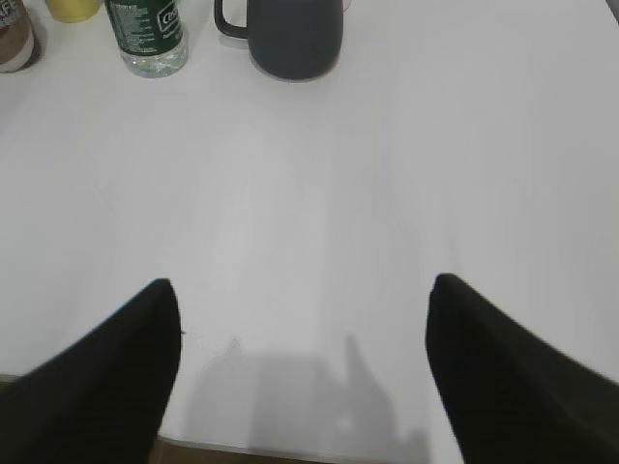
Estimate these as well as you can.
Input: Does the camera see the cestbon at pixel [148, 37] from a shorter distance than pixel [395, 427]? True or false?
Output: false
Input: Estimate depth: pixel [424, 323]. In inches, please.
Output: Roughly 12.0 in.
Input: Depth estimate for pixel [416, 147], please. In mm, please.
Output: Roughly 392 mm from the viewpoint.
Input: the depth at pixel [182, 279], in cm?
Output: Its depth is about 32.0 cm.
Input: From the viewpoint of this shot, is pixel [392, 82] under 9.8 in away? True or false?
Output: false
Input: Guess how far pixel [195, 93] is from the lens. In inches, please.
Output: 16.8 in, roughly.
